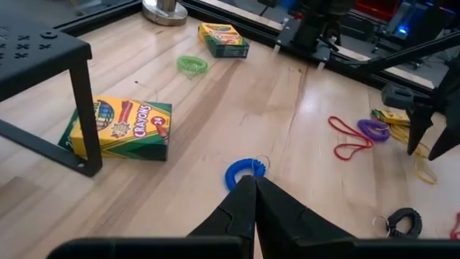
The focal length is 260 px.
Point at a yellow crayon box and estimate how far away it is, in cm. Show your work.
Location: (219, 36)
Edge pixels: (200, 40), (245, 40)
Apparent span = 245 − 200 = 45 px
Physical span ≈ 9.1 cm
Distance = focal length × physical span ÷ apparent span = 260 × 9.1 ÷ 45 = 52.6 cm
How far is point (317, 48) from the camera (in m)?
0.576
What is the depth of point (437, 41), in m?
0.483
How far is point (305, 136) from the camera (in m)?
0.382
